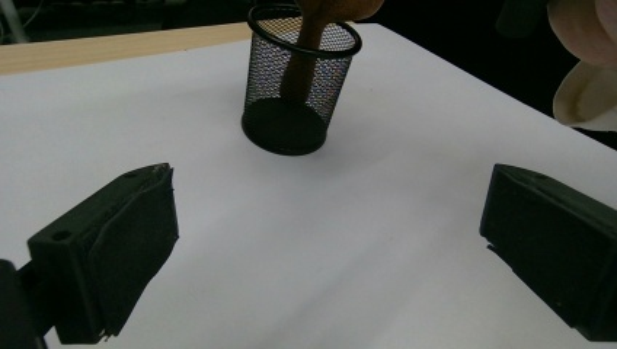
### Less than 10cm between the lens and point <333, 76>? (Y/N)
N

